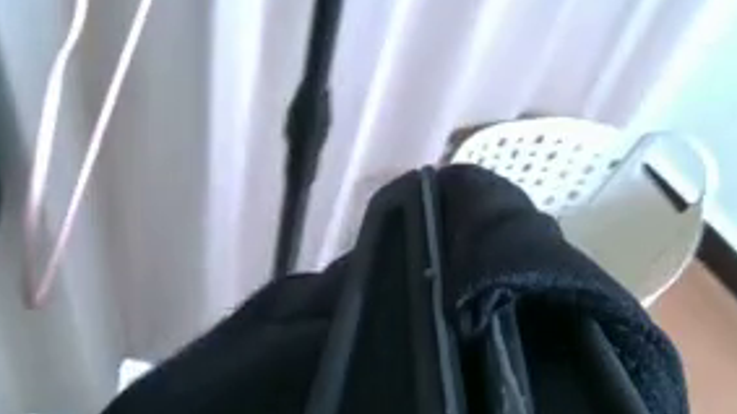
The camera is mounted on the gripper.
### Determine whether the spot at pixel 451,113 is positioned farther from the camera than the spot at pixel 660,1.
nope

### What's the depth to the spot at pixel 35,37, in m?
0.71

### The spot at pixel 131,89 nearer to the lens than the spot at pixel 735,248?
yep

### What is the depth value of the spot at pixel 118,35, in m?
0.81

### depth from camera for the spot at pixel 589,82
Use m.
1.50

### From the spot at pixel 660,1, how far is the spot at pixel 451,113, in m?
0.45

